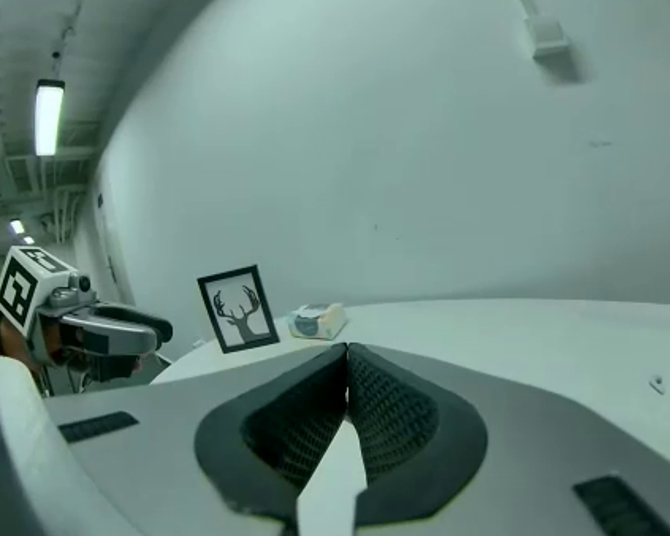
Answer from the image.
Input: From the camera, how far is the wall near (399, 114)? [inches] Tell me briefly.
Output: Maybe 19.8 inches.
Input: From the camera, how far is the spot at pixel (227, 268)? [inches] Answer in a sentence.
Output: That's 40.2 inches.
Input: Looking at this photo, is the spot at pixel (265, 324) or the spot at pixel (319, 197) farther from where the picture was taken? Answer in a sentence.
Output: The spot at pixel (319, 197) is further away.
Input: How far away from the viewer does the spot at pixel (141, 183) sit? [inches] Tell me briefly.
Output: 53.0 inches or so.
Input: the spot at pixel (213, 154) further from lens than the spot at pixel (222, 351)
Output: Yes.
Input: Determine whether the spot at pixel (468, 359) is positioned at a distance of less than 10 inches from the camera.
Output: No.
